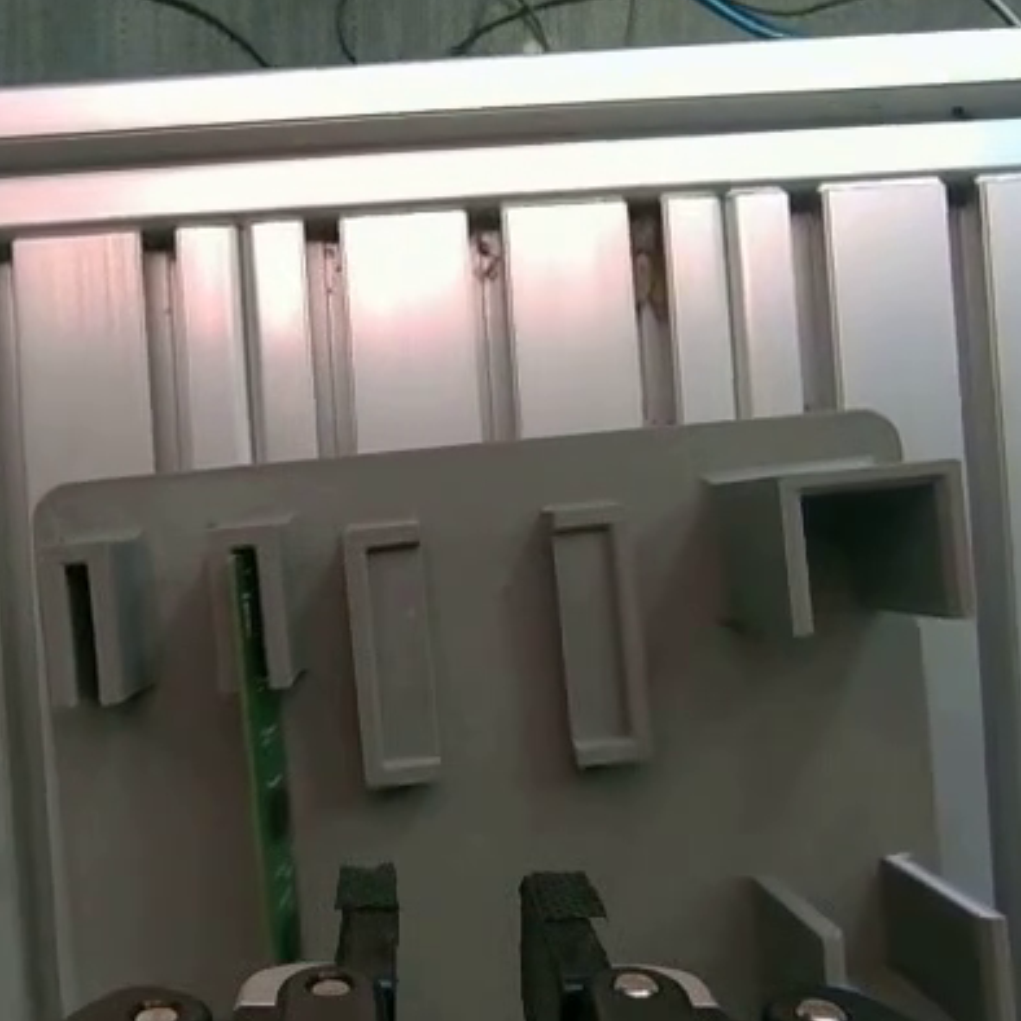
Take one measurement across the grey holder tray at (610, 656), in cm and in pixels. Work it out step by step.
True span ≈ 20.6 cm
Edge pixels: (62, 824), (926, 742)
Span in pixels = √((926 - 62)² + (824 - 742)²) = 868 px
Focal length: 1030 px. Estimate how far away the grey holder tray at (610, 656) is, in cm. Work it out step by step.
Depth = focal length × true span / span in pixels = 1030 × 20.6 / 868 = 24.4 cm
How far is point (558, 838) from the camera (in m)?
0.240
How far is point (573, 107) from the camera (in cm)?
25.0
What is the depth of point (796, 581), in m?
0.204
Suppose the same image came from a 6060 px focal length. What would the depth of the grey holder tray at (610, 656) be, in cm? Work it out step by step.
Depth = focal length × true span / span in pixels = 6060 × 20.6 / 868 = 143.8 cm
